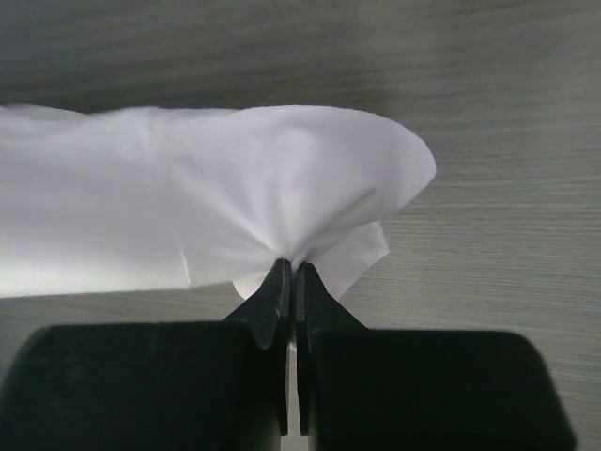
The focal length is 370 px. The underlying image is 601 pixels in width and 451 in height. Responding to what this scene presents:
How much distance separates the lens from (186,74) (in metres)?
0.256

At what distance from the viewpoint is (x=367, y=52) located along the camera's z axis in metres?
0.214

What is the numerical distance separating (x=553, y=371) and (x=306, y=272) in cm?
21.9

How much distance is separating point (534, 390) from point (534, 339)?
0.255m

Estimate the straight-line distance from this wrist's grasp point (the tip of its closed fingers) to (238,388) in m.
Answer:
0.115

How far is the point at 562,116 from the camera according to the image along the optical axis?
0.637 feet

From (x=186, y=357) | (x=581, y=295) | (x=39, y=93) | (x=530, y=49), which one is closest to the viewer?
(x=186, y=357)

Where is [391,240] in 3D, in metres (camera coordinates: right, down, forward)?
(0.060, 0.010, 0.248)

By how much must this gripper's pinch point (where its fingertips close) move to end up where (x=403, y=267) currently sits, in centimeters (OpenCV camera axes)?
(7.2, 1.1, 10.3)

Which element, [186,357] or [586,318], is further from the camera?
[586,318]

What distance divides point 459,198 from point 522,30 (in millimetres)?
94

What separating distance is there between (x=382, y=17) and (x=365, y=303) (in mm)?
187

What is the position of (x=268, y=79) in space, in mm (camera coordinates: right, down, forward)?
(-22, -95, 239)

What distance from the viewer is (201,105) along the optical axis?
0.855 ft

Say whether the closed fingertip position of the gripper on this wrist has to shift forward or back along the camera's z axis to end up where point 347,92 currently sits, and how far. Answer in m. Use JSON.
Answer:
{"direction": "forward", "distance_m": 0.076}

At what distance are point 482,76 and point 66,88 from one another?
305mm

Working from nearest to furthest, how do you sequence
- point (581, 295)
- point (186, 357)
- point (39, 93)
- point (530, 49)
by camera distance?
point (186, 357) < point (530, 49) < point (581, 295) < point (39, 93)

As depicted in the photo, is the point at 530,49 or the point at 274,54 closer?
the point at 530,49

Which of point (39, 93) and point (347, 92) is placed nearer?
point (347, 92)

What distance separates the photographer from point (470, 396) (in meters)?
0.030

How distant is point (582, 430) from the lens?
250mm

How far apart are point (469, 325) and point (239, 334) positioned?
252mm

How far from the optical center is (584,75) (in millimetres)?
186

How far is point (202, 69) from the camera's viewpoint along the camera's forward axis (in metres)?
0.251

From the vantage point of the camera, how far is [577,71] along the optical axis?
7.33 inches

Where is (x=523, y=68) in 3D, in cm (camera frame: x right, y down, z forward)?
(11.7, -8.3, 19.3)

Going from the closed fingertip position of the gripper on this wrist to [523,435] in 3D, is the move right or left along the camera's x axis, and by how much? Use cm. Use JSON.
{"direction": "right", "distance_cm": 2.0}
